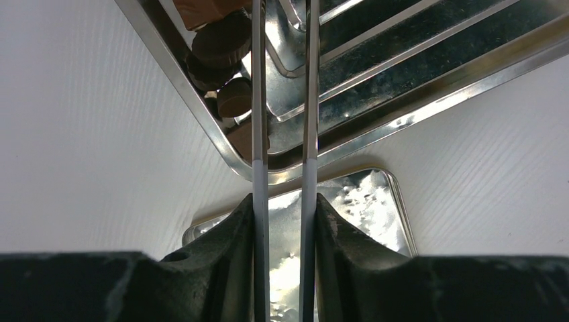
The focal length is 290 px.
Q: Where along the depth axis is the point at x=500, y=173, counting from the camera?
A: 21.8 cm
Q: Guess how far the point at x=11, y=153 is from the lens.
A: 22.8 cm
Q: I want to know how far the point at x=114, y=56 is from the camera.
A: 19.3 cm
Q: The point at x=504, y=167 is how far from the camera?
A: 21.5 cm
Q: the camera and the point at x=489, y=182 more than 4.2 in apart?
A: yes
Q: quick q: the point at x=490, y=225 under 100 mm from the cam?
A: no
